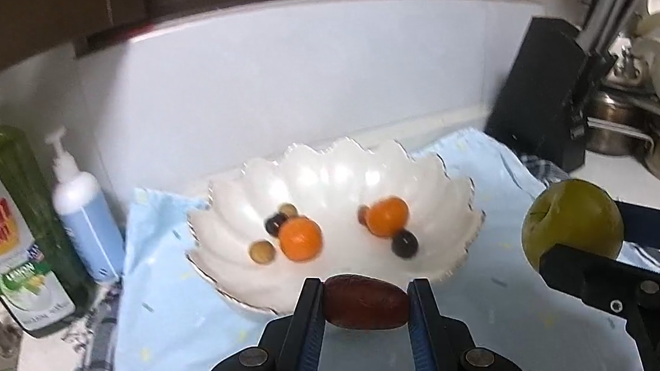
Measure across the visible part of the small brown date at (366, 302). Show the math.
Physical span ≈ 1.7 cm
Edge pixels: (366, 277), (366, 329)
Span in the image = 329 - 277 = 52 px
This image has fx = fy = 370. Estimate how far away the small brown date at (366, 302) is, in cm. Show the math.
Depth = focal length * physical span / span in the image = 370 * 1.7 / 52 = 12.1 cm
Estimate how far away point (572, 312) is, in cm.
29.2
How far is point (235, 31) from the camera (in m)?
0.367
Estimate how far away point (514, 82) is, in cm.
51.8
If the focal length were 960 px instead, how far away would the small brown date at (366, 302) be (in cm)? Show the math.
Depth = focal length * physical span / span in the image = 960 * 1.7 / 52 = 31.4 cm
